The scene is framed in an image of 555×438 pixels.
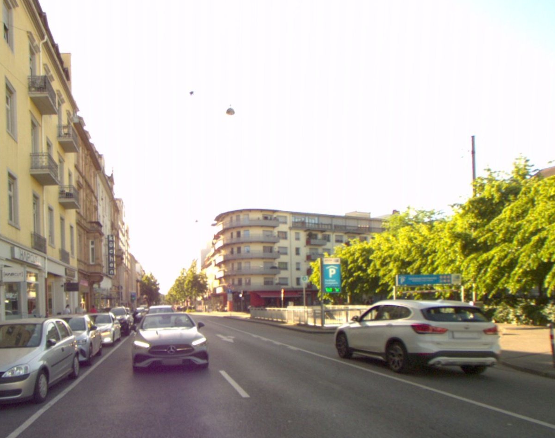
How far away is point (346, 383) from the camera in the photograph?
9457 millimetres

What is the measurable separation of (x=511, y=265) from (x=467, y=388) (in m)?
15.2

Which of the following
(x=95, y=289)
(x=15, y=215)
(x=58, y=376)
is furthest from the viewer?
(x=95, y=289)

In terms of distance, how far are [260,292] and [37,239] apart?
57146 millimetres

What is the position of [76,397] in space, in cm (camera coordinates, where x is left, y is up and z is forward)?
(372, -326, 691)

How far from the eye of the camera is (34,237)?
1946cm

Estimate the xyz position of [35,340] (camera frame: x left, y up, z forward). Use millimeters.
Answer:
(4418, -2111, 6751)

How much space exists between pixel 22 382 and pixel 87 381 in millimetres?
3342

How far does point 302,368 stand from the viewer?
11432 mm

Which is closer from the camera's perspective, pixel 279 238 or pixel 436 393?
pixel 436 393

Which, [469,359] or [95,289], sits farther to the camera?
[95,289]

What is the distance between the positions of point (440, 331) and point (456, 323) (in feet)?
0.91

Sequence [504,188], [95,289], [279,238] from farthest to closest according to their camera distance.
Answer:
[279,238] → [95,289] → [504,188]

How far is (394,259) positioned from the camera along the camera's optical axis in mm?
39264

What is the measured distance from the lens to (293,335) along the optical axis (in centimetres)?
2414

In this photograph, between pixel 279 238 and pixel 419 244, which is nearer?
pixel 419 244

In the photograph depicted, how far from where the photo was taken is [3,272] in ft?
48.9

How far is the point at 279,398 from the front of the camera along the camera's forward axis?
7.64 meters

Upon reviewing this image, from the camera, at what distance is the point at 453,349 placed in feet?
26.8

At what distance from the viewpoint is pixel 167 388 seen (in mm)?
7833

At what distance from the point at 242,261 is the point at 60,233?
52.4 metres

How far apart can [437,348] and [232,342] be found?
12.0m

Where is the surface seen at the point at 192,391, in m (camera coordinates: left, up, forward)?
(1.67, -3.43, 8.02)
